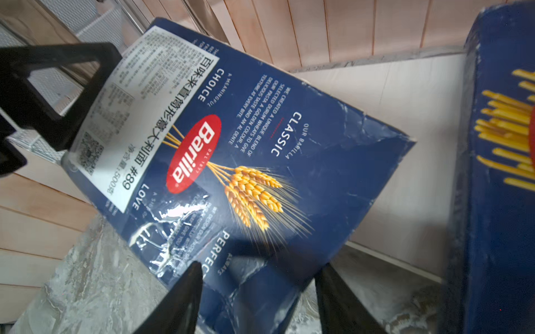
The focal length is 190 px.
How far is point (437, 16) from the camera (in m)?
0.273
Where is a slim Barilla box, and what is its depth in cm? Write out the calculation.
Position in the image: (233, 169)
Endpoints: (150, 271), (287, 73)
Size in the image = sqrt((287 - 150)**2 + (271 - 73)**2) = 241 px
True size ~ 12.8 cm
Distance from the camera = focal length * true size / size in the image = 190 * 12.8 / 241 = 10.1 cm
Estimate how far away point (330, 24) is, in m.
0.346
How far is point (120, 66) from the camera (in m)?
0.132
